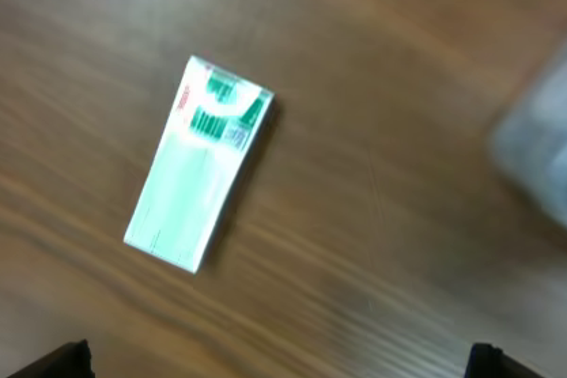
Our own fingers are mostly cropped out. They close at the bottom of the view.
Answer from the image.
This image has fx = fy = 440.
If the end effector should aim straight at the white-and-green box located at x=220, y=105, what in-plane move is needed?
left by 33 millimeters, up by 15 millimeters
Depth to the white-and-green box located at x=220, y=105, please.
about 248 millimeters
